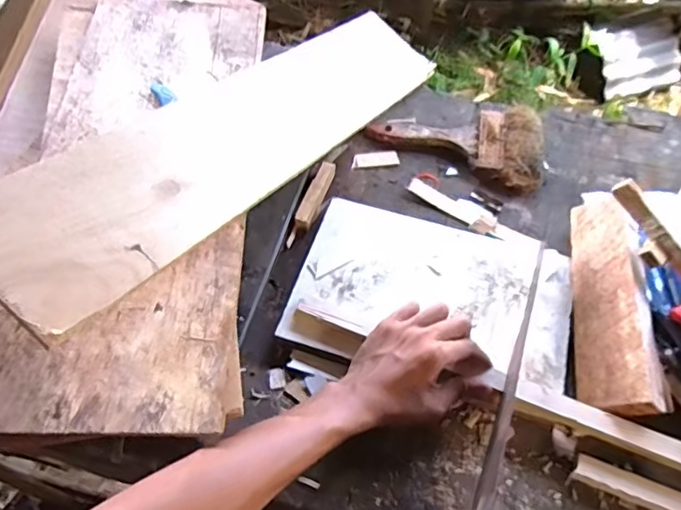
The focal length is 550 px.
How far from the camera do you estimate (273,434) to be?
1.356 feet

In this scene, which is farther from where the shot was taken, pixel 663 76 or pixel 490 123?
pixel 663 76

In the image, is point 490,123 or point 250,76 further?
point 490,123

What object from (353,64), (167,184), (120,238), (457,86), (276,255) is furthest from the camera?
(457,86)

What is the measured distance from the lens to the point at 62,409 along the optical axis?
1.320ft

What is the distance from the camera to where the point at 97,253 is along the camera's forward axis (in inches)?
16.57

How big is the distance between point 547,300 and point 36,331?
18.51 inches

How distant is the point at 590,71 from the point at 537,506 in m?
2.120

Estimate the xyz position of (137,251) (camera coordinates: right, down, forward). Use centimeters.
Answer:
(-16.1, -0.2, 43.7)

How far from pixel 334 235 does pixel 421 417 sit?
0.224 metres

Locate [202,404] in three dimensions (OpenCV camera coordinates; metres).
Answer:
(-0.103, 0.112, 0.410)

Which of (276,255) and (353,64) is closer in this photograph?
(276,255)

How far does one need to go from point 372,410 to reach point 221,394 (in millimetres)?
132

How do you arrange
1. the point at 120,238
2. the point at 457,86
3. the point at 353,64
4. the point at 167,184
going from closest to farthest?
the point at 120,238
the point at 167,184
the point at 353,64
the point at 457,86

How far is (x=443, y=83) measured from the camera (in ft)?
7.056

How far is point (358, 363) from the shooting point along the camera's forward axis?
1.676 ft

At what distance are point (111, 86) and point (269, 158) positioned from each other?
0.206 metres

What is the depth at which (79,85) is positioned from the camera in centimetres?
60.4

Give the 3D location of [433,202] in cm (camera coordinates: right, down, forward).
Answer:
(11.4, -6.4, 67.5)

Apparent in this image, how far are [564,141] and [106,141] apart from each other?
575 mm

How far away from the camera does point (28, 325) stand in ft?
1.220

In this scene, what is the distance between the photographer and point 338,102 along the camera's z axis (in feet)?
2.158

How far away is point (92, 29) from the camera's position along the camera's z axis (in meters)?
0.664
